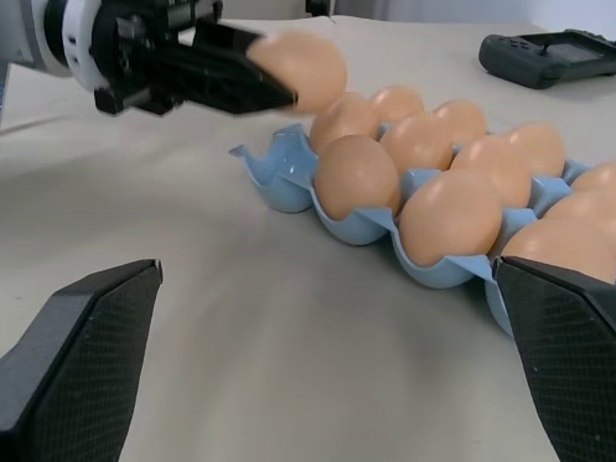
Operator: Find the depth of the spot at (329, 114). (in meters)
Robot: The spot at (329, 114) sits 0.299 m from the camera.
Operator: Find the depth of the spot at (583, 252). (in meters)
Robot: The spot at (583, 252) sits 0.198 m from the camera.
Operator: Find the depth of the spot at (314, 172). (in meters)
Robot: The spot at (314, 172) sits 0.253 m from the camera.
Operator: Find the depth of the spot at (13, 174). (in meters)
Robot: The spot at (13, 174) sits 0.297 m from the camera.
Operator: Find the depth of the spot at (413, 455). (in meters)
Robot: The spot at (413, 455) sits 0.162 m from the camera.
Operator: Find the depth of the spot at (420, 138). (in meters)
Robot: The spot at (420, 138) sits 0.276 m from the camera.
